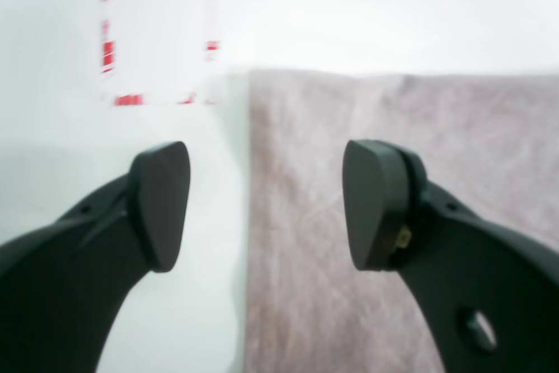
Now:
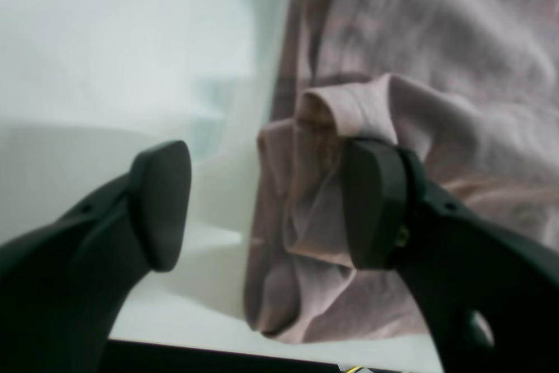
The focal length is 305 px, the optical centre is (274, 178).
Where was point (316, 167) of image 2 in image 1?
moved
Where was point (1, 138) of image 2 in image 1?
out of view
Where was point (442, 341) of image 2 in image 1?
on the gripper
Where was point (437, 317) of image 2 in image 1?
on the gripper
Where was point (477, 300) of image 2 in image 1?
on the gripper
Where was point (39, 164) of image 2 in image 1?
out of view
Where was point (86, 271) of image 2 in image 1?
on the gripper
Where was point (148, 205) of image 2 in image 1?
on the gripper
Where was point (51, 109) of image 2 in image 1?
out of view
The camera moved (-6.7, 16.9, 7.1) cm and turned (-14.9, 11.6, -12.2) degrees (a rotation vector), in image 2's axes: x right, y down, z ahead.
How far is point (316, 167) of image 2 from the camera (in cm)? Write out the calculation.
Same point in image 1: it moved, so can't triangulate
Estimated depth ≈ 10.6 cm
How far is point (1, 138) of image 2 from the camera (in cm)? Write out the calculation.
Same point in image 1: out of view, so can't triangulate
Estimated depth ≈ 11.8 cm
